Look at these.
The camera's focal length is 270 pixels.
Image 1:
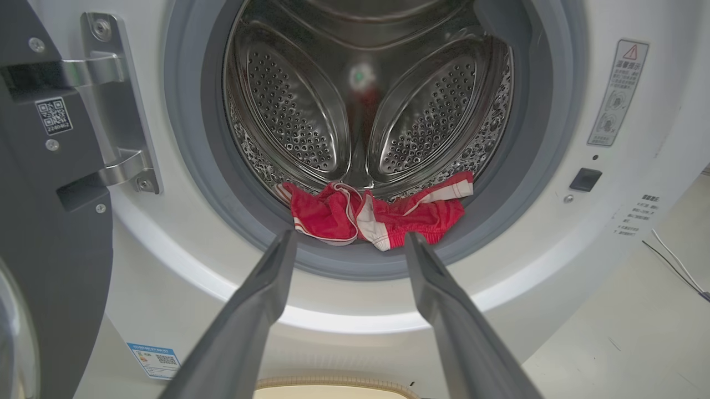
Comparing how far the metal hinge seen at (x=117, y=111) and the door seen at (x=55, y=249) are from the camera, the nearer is the door.
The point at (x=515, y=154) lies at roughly 244 millimetres from the camera.
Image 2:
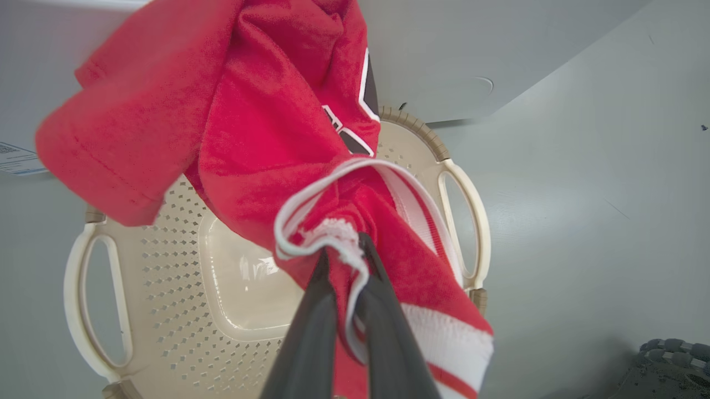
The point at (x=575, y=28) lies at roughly 205 millimetres from the camera.
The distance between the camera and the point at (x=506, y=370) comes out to 341 millimetres.
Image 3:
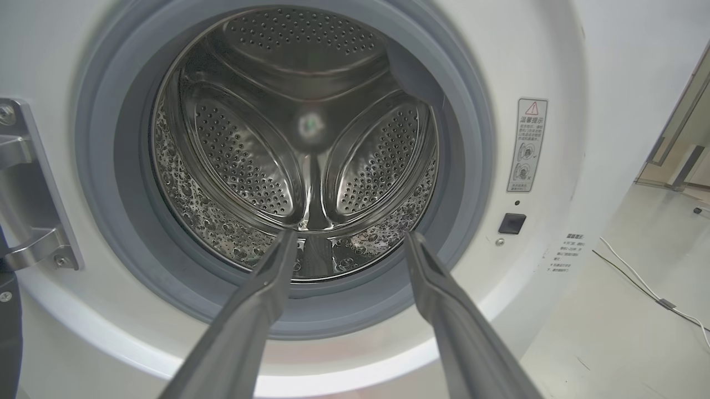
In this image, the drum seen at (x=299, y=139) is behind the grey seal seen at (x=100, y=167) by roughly 317 millimetres.
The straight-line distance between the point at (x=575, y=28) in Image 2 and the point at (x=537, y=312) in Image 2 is 345 millimetres.
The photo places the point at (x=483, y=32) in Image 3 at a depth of 171 millimetres.
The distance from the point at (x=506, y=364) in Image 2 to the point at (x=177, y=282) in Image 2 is 395 millimetres.
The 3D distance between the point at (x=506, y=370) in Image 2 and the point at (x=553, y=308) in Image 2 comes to 112 millimetres.
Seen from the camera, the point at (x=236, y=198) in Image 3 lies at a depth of 543 millimetres.
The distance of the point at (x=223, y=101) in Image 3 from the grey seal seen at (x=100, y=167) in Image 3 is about 313 millimetres.
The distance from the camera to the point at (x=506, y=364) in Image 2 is 343 millimetres.
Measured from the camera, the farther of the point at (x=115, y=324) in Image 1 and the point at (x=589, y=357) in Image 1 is the point at (x=589, y=357) in Image 1.
